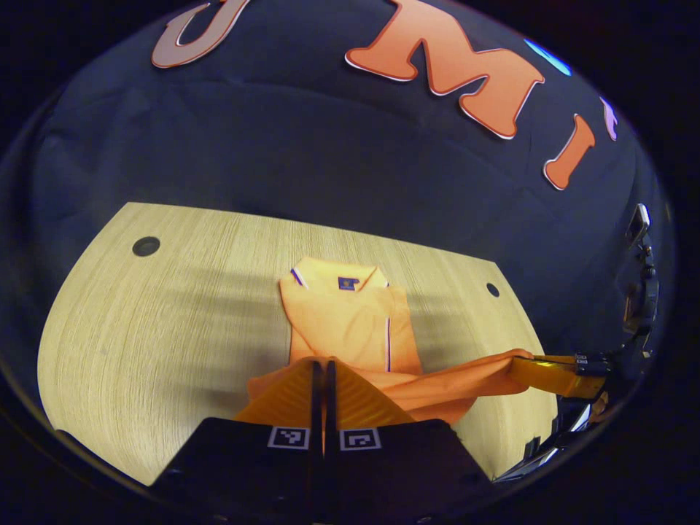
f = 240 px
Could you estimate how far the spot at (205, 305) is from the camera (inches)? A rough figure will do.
It's about 11in away.
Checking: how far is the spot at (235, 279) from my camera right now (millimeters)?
343mm or so.
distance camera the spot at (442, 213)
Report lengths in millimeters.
Roughly 532mm from the viewpoint.
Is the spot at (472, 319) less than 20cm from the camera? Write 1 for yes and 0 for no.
0
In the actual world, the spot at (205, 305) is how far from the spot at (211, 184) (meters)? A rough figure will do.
That's roughly 0.31m.
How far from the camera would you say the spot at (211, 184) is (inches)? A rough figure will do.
Somewhere near 16in.
